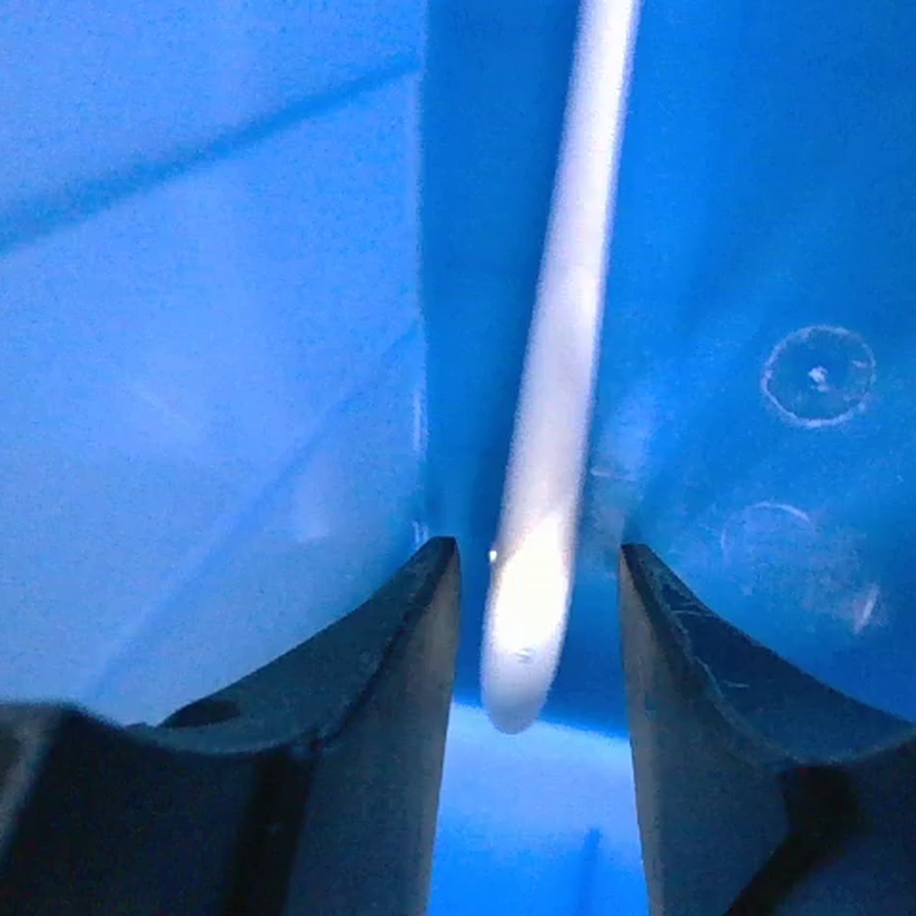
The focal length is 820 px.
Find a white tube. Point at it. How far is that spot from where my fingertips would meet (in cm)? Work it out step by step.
Where the fingertips would meet: pixel (535, 564), depth: about 14.9 cm
White tube: pixel (529, 592), depth: about 15.2 cm
Forward = object depth - fingertip depth = 15.2 - 14.9 = 0.3 cm
Right of the fingertips: about -0.1 cm
Down from the fingertips: about 0.6 cm
Straight-line distance = sqrt(forward^2 + right^2 + down^2) = sqrt(0.3^2 + (-0.1)^2 + 0.6^2) = 0.7 cm
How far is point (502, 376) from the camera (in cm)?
14.7
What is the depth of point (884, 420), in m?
0.13
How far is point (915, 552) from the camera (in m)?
0.15
